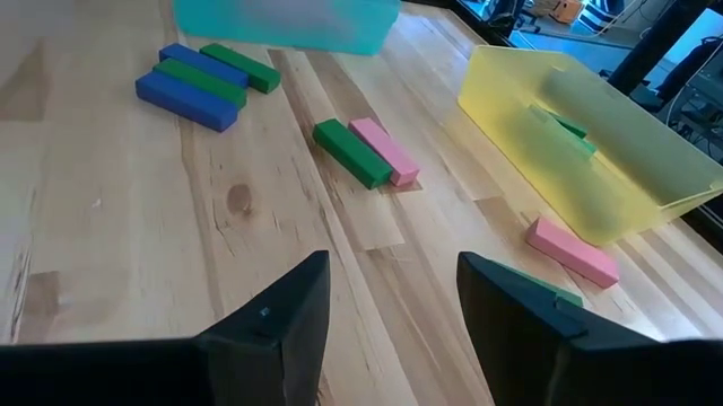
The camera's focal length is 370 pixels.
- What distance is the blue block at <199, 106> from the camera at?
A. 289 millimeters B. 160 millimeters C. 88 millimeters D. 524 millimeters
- A. 289 millimeters
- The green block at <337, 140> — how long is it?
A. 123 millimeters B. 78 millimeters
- B. 78 millimeters
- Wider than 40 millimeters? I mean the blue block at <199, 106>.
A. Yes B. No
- B. No
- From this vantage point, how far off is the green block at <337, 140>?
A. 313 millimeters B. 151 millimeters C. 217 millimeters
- A. 313 millimeters
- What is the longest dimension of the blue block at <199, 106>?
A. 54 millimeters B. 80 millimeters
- B. 80 millimeters
